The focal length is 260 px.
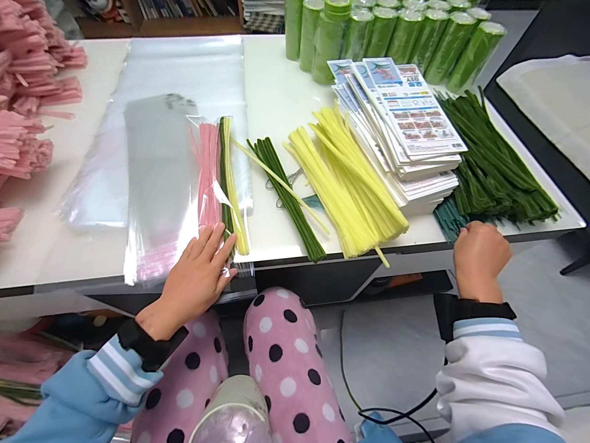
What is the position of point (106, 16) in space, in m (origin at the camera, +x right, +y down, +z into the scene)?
(-1.410, -1.531, 1.940)

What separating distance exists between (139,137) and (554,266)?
60.53 inches

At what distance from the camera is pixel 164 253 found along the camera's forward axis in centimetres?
42.8

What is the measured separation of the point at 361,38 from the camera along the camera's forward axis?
2.074 ft

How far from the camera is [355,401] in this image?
0.796 metres

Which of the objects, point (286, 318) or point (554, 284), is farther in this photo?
point (554, 284)

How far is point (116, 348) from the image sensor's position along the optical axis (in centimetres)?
30.8

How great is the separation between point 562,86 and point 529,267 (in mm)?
750

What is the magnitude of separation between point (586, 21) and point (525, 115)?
493 millimetres

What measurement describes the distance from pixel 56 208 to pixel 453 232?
2.349 ft

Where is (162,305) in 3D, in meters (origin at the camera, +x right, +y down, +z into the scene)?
(-0.173, 0.111, 0.341)

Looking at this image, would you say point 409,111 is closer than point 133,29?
Yes

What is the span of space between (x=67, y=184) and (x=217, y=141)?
0.291 meters

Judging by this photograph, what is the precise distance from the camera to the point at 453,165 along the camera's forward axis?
1.510 ft

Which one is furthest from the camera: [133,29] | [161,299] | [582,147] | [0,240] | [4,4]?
[133,29]

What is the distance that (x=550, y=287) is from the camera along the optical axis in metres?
1.069

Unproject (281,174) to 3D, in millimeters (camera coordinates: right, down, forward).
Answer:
(-26, -92, 513)

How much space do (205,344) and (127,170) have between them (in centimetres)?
36.6

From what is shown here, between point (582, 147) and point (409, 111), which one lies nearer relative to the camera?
point (409, 111)

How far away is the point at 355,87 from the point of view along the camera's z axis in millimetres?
553

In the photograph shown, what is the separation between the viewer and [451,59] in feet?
2.306

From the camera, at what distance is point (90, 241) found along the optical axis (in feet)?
1.444

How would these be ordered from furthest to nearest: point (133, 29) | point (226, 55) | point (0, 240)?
point (133, 29), point (226, 55), point (0, 240)
